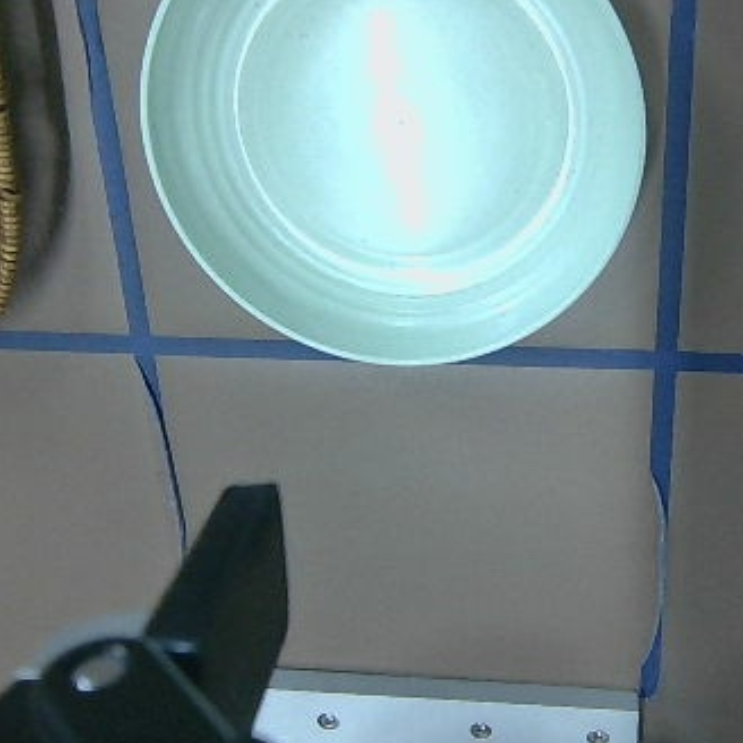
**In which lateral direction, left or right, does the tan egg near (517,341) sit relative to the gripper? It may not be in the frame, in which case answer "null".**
null

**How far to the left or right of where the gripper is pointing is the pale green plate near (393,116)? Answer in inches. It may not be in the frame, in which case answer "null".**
2.7 left

